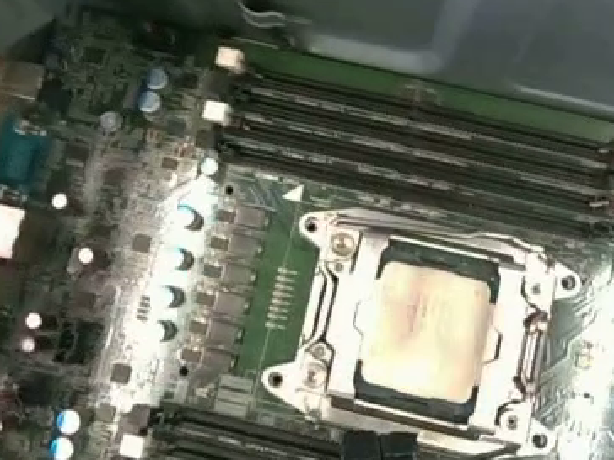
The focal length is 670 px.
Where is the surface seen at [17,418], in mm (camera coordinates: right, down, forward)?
(-100, 65, 238)

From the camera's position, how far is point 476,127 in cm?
24.1

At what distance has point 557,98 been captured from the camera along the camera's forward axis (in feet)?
0.78

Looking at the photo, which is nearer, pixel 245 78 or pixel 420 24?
pixel 420 24

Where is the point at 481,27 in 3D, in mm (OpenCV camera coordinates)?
(54, -62, 200)

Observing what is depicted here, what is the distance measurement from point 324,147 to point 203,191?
0.05 meters

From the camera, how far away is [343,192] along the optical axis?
243 mm

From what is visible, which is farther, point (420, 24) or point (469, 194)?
point (469, 194)

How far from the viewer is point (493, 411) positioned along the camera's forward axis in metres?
0.23

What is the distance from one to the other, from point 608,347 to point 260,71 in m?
0.16

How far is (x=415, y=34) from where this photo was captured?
0.736ft

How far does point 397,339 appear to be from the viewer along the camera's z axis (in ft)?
0.75

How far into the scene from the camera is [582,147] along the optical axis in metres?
0.24

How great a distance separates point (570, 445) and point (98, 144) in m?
0.20

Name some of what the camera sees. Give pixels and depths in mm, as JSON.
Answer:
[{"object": "cpu cover", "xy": [427, 250], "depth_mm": 237}]

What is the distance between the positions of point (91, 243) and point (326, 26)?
115 millimetres

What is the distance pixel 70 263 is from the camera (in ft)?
0.79
